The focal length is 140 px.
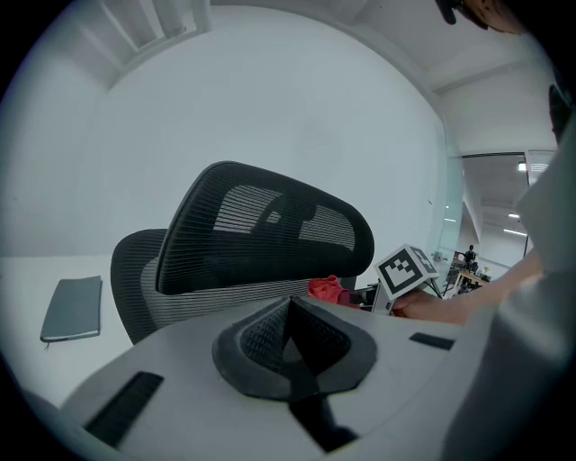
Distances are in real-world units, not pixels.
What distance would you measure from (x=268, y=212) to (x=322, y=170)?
446 mm

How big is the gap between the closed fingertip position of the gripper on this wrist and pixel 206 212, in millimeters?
108

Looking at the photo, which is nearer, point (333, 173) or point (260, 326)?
point (260, 326)

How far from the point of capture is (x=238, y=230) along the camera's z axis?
0.151m

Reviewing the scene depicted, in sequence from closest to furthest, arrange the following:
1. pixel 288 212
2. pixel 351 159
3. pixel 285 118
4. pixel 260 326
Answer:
pixel 260 326 → pixel 288 212 → pixel 285 118 → pixel 351 159

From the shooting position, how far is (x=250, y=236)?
0.167 metres

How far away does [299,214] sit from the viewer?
21.6 cm

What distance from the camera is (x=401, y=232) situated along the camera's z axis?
0.743 meters

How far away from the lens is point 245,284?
19.5cm

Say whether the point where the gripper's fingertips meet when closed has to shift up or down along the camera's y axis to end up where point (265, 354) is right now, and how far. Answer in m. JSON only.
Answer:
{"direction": "down", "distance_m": 0.029}

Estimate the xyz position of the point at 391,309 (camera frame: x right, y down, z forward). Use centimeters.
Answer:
(14.6, 11.3, 15.1)

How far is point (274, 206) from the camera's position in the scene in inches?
7.39

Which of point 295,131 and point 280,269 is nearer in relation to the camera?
point 280,269

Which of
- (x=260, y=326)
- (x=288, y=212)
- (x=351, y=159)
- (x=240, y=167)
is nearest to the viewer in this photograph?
(x=260, y=326)

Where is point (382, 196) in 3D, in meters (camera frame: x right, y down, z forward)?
(0.507, -0.182, 0.643)

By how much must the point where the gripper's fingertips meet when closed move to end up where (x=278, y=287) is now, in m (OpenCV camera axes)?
(-0.028, 0.052, 0.127)

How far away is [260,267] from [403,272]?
0.678ft

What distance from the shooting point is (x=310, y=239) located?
230 millimetres

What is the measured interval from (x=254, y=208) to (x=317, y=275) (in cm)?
18.7

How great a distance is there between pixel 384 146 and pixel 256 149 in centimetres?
70.1

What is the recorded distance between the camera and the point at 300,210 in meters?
0.216

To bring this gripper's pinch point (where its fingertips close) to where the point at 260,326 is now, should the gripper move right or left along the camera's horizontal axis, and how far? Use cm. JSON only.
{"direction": "left", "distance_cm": 2.5}

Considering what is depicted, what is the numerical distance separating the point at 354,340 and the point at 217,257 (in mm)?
140

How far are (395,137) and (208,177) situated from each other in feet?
3.397

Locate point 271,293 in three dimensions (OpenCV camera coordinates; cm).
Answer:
(-3.3, 11.5, 23.0)

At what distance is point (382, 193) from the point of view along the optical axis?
2.098 ft

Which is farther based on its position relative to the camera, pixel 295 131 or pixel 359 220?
pixel 295 131
